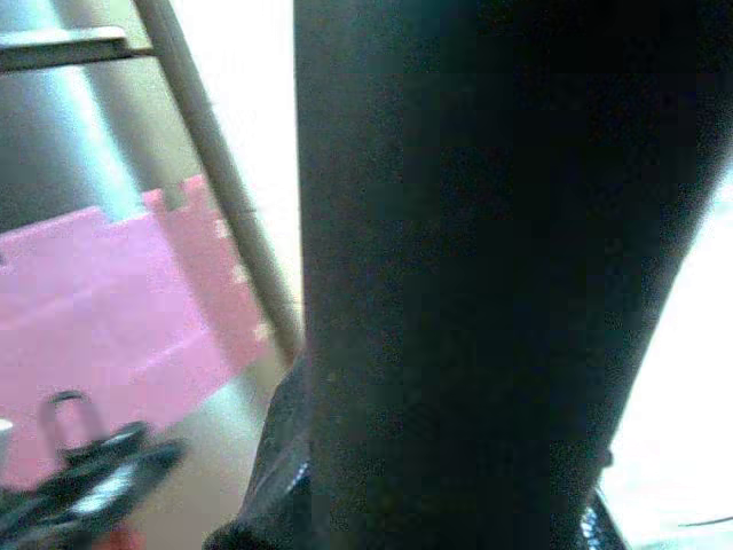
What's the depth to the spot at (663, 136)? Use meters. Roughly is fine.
0.05 m or so.
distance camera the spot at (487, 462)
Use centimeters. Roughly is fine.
Close to 6 cm.
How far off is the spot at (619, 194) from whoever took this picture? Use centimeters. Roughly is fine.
Looks like 5 cm.
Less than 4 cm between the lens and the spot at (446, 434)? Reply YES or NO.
NO
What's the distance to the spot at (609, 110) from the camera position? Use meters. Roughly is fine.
0.05 m from the camera.
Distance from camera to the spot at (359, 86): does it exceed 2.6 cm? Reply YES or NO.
YES
